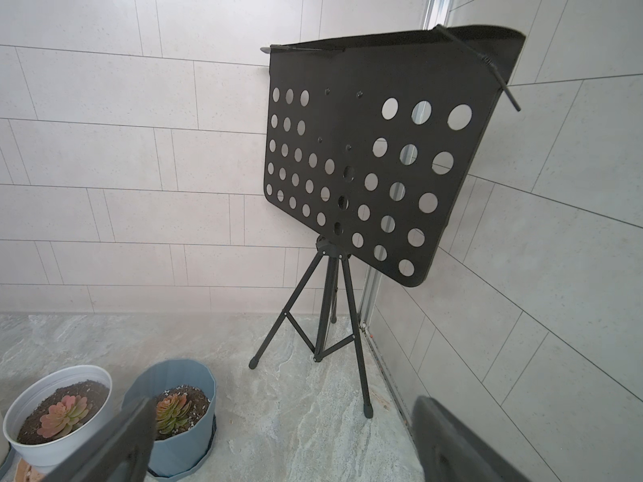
[request] In the wrist view, how should the gripper be shifted to sit in line with the black music stand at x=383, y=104? Give it in centimeters.
[reply] 12.8 cm to the right and 9.5 cm up.
[request] How far in the gripper's pointing direction does the black music stand lie beyond the fingertips? Give it in centimeters.
[reply] Approx. 33.4 cm.
[request] how far sideways is the blue pot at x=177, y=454 from the tool tip
Give it in centimeters.
[reply] 15.6 cm to the left.
[request] Please report the up or down distance, in the wrist camera image, between the gripper's pointing line and the blue pot. Give it in centimeters.
[reply] 33.2 cm down.
